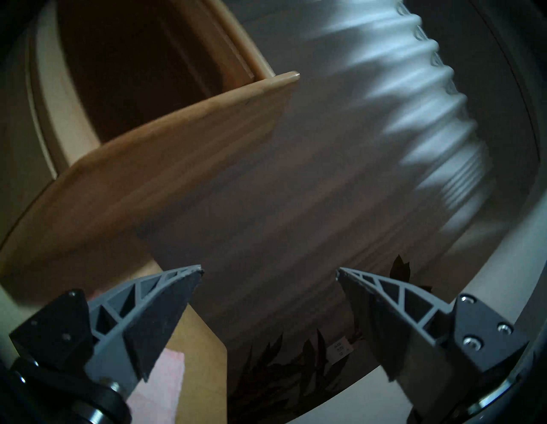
The distance from the surface at (441,105) to the surface at (424,297) is 1.763 m.
The distance from the surface at (410,291) to the surface at (344,92) is 1.237 m.
The distance from the surface at (273,41) to the surface at (354,401) is 1.481 m.
